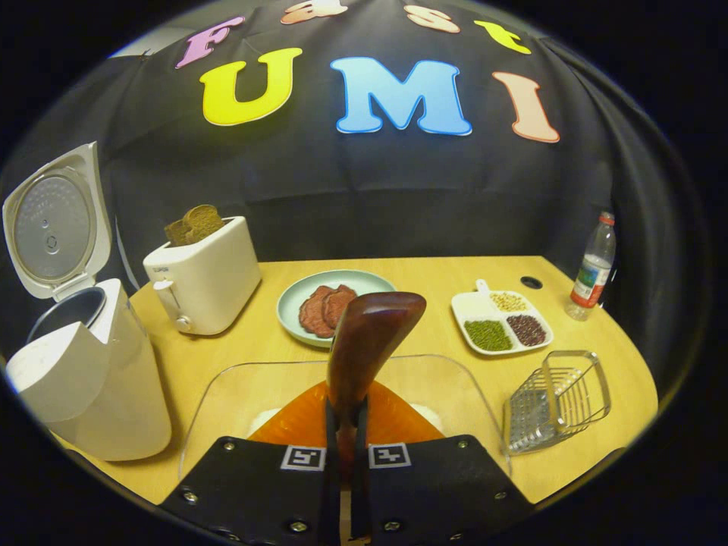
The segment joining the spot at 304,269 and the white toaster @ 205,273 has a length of 0.272 m.
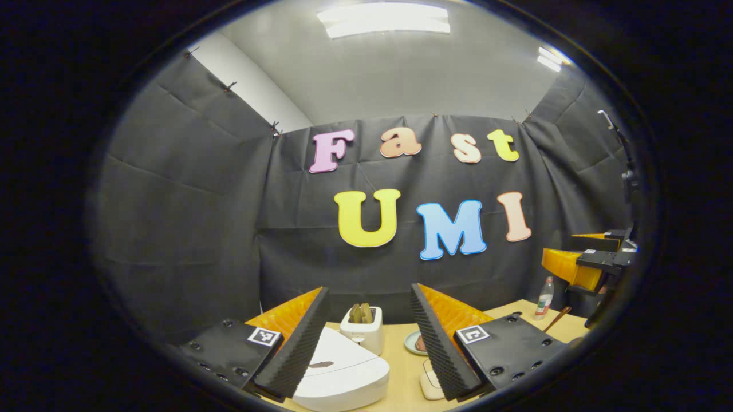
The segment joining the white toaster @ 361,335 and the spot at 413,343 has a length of 0.227 m.
